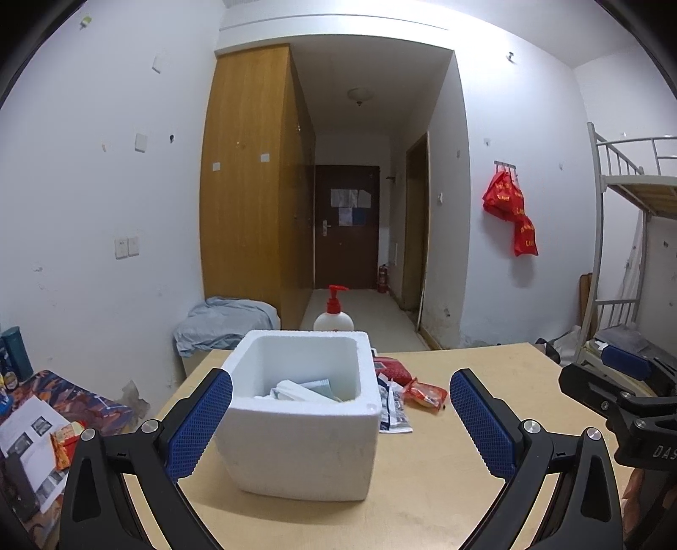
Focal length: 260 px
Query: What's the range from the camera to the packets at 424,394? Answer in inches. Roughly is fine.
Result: Approximately 17 inches.
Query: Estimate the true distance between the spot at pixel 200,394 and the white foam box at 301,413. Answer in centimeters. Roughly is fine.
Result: Approximately 14 centimeters.
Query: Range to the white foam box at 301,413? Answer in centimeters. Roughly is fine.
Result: I'd estimate 21 centimeters.
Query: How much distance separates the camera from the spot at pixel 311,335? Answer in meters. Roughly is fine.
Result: 0.36 meters, roughly.
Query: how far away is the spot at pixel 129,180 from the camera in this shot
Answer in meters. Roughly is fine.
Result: Looks like 0.84 meters.
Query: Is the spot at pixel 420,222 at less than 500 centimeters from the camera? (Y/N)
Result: Y
